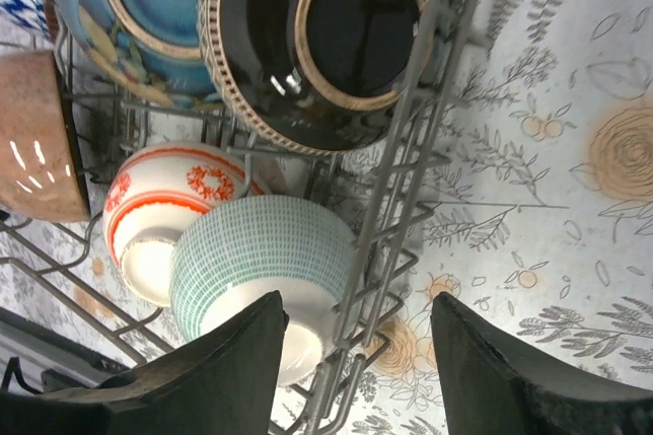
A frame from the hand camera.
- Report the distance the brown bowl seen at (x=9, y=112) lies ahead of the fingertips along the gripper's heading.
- About 18.8 cm.
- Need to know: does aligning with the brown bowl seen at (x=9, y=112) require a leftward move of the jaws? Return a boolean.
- true
